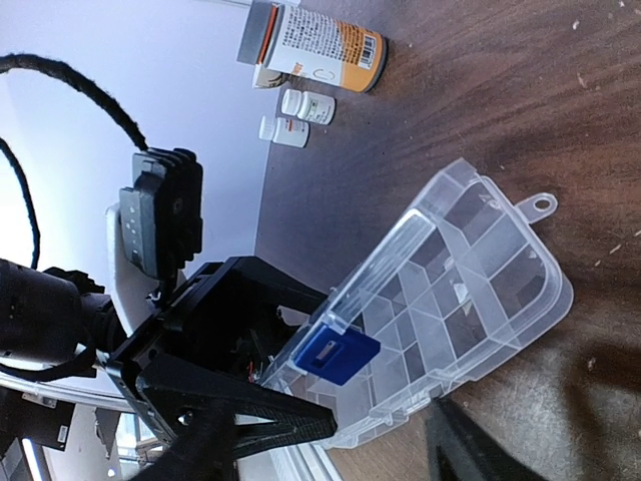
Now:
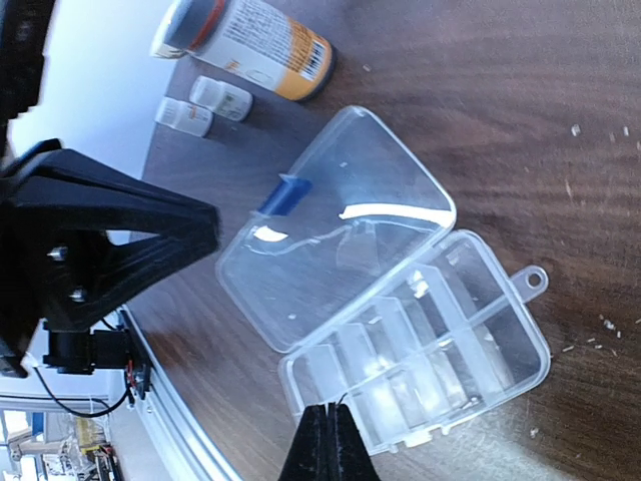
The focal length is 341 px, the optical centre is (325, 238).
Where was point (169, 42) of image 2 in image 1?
[239, 59]
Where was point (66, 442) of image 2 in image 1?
hidden
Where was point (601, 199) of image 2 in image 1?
[614, 78]
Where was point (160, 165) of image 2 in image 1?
[275, 183]
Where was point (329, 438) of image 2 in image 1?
on the gripper
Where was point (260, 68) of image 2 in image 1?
[321, 66]
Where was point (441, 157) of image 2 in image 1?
[472, 96]
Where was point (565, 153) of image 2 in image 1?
[571, 49]
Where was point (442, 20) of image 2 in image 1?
out of view
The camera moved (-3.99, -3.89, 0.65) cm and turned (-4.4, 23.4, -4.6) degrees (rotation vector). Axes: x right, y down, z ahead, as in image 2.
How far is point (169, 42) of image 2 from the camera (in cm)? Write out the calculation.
Same point in image 1: (239, 59)
Lens distortion: too large to triangulate
Depth by eye ≈ 16.2 cm
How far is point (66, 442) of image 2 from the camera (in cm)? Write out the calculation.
Same point in image 1: hidden, so can't triangulate
Depth by eye ≈ 67.3 cm
